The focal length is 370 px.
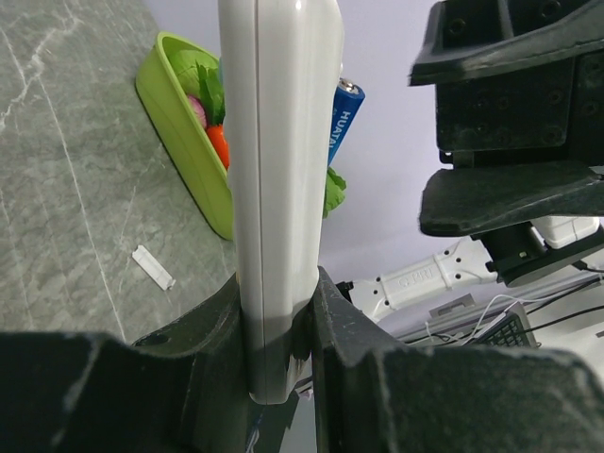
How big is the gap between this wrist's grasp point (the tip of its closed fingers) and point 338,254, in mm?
719

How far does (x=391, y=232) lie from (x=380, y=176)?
0.128 metres

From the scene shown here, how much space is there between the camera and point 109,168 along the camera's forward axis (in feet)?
1.433

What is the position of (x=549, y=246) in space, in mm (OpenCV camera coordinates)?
(302, 22, 444)

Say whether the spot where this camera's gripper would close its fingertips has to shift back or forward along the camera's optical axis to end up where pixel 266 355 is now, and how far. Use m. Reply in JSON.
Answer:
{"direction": "back", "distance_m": 0.049}

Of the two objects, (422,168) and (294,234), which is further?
(422,168)

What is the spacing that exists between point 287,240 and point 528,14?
0.430 ft

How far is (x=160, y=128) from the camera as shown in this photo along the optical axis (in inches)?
21.68

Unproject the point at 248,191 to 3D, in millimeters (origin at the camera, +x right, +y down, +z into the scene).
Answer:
(-10, -7, 72)

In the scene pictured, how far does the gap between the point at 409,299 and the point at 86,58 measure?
0.545 meters

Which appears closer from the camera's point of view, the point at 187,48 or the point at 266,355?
the point at 266,355

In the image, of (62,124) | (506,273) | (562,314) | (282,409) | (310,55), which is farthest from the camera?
(562,314)

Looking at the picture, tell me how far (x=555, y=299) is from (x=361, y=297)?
0.474 m

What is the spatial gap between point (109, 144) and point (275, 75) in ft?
1.529

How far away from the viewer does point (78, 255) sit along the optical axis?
349 millimetres

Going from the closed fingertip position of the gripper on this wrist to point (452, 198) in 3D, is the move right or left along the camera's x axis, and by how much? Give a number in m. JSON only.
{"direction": "right", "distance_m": 0.055}

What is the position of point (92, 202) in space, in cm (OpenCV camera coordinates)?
(-22.2, -2.8, 39.0)

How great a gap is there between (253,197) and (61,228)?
1.142 ft

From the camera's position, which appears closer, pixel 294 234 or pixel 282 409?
pixel 294 234

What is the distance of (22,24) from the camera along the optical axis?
0.414m

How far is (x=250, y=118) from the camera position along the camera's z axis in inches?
2.48

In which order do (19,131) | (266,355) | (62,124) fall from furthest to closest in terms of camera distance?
(62,124)
(19,131)
(266,355)

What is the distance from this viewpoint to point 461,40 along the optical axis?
14.0 cm

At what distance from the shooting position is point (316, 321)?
0.092m

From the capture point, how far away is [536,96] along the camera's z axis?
0.478ft

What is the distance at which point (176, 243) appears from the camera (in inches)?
19.13

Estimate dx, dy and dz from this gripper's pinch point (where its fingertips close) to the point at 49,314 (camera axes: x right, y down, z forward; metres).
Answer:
(-0.201, 0.053, 0.152)
